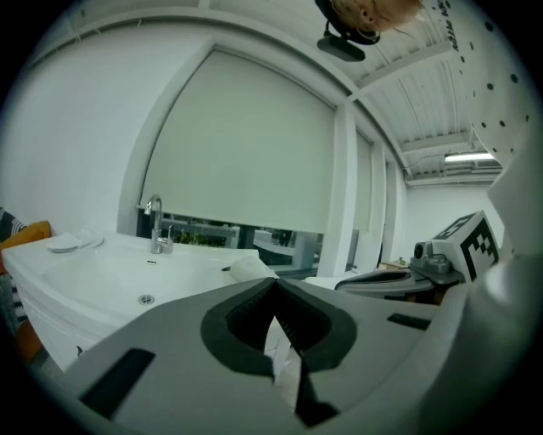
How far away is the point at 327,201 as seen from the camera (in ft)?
4.164

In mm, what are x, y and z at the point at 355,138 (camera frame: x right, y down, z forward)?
(1011, -939, 1277)

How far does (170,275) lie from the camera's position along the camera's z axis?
0.389 metres

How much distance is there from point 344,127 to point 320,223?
1.199 m

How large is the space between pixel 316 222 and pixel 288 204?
371 millimetres

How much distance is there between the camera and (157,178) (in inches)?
24.60

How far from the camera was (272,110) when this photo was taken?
94.2 centimetres

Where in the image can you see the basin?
(127,272)

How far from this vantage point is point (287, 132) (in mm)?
1015

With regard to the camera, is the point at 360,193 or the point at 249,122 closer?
the point at 249,122

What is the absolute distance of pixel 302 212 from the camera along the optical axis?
1.123 metres

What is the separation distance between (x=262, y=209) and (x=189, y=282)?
2.212 ft

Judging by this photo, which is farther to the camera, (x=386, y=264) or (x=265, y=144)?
(x=386, y=264)

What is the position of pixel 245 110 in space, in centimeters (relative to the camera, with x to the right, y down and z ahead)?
(-21.5, -82.8, 83.8)

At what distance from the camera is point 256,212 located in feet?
3.066

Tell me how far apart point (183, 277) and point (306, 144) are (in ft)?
4.406

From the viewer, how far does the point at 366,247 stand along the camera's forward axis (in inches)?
67.72
